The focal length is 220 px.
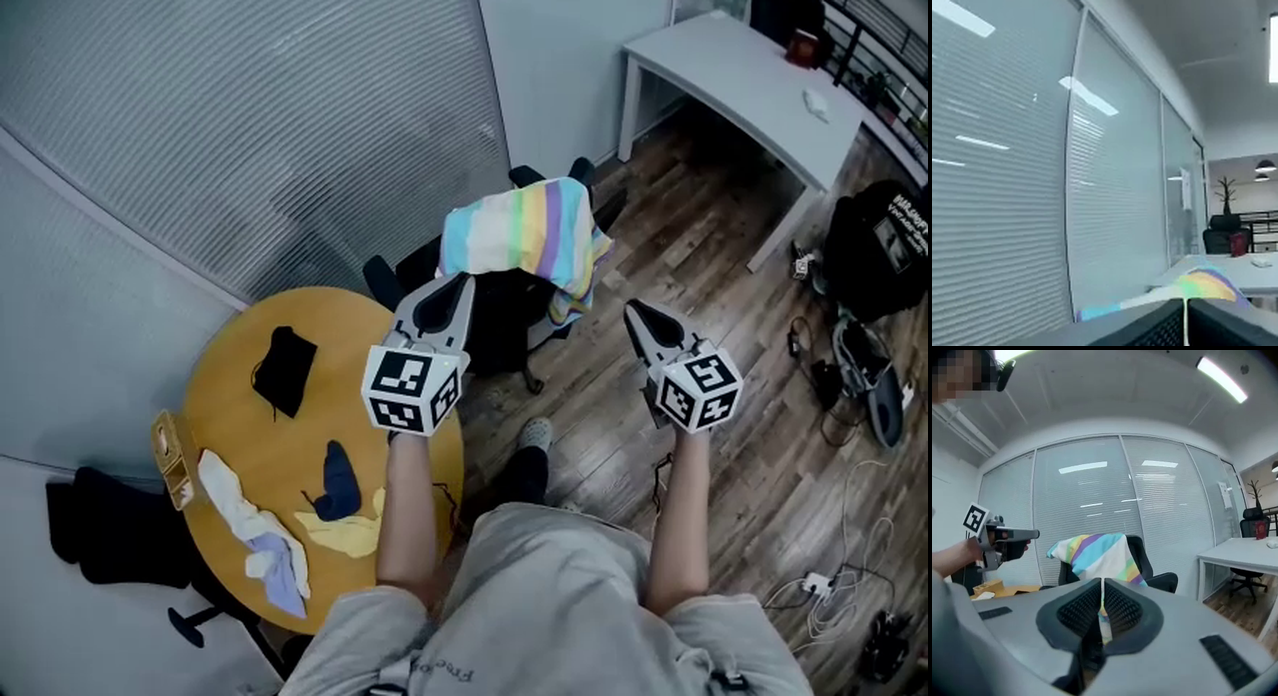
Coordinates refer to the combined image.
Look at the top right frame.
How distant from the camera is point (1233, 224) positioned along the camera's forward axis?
1.907m

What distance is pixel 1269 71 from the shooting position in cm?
199.4

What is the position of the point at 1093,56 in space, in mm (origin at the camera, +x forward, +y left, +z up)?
(1194, 89, 630)

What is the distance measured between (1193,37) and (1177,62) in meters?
0.478

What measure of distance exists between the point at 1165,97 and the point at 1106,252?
158.6 centimetres

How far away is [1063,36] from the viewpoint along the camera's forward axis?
1014 mm

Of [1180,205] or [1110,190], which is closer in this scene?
[1110,190]

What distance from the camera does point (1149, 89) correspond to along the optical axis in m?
1.774

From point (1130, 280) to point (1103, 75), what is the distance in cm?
119.6

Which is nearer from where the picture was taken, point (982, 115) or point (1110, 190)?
point (982, 115)

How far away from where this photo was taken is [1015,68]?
809mm

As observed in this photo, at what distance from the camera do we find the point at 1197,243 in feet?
8.218

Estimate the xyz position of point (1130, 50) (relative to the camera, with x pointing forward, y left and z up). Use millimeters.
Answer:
(1516, -137, 873)

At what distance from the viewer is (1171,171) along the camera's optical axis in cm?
199.6

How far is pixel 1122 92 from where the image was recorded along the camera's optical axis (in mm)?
1423

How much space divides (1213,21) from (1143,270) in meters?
2.833

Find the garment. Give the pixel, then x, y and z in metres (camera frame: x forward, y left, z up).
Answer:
(1202, 284), at (0.189, -0.091, -0.112)

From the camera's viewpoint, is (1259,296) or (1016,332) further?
(1259,296)
